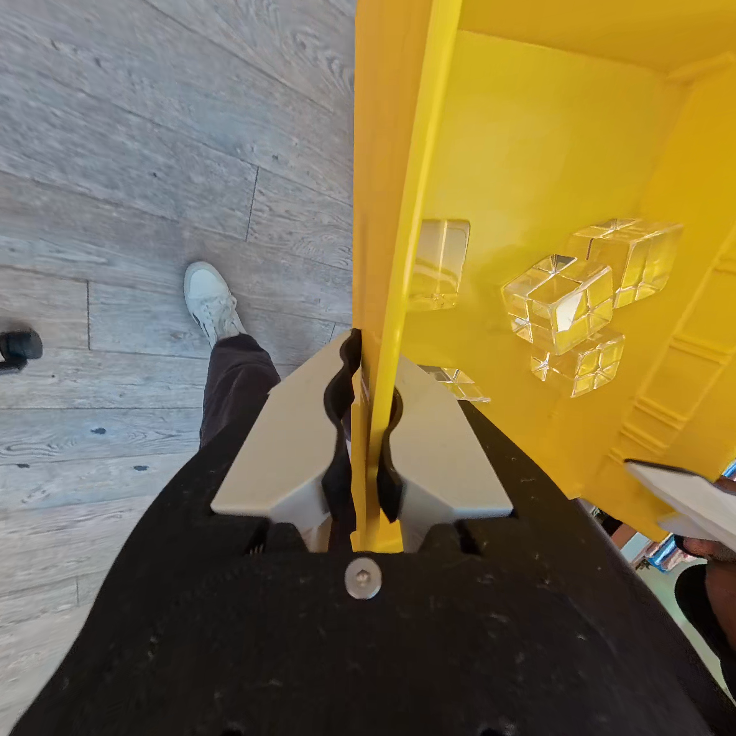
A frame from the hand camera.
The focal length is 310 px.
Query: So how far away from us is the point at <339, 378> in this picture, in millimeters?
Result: Estimated at 102 mm.
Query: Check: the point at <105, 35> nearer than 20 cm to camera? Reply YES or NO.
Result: NO
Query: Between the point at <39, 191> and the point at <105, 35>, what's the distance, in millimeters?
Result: 290 mm
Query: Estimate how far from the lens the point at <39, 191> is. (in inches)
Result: It's about 22.4 in away.
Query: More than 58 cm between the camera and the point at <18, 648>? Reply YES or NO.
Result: YES
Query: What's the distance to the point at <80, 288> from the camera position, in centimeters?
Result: Approximately 66.3 cm.
